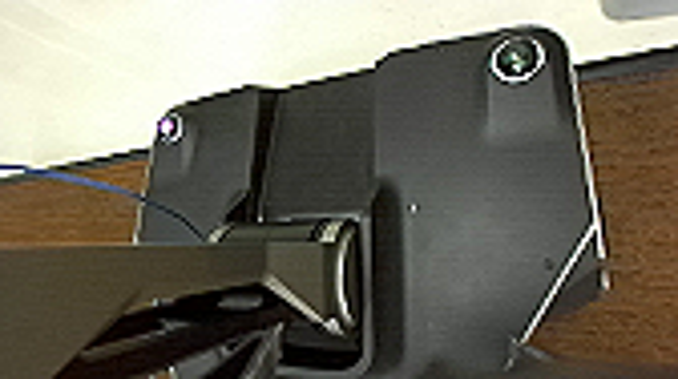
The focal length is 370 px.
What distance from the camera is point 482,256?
0.391 m

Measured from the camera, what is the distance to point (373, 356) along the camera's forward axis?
1.255ft

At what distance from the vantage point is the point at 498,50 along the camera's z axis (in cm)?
42.1

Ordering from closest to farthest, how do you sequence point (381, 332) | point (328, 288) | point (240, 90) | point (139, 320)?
point (139, 320)
point (328, 288)
point (381, 332)
point (240, 90)

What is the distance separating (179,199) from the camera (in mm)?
589

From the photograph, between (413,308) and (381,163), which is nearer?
(413,308)

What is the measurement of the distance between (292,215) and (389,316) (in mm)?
205

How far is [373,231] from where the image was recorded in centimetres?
42.8

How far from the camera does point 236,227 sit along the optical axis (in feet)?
1.424

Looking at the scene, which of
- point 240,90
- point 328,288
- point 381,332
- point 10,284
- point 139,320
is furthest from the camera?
point 240,90

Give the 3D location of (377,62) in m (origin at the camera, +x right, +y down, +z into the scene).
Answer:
(0.050, -0.171, 0.489)

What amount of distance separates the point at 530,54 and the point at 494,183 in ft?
0.494

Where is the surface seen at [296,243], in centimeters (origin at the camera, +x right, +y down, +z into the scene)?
(-3.9, 4.9, 32.5)

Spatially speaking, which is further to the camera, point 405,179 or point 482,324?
point 405,179

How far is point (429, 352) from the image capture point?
15.07 inches

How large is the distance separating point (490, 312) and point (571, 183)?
0.157m

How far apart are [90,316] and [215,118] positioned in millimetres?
478

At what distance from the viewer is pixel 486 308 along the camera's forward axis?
377 millimetres

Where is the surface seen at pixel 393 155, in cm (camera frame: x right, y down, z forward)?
(6.6, -4.2, 44.9)

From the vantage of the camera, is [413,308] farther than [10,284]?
Yes

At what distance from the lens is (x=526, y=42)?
0.407 m

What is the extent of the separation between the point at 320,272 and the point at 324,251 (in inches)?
0.79

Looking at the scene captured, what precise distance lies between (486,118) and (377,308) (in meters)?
0.249
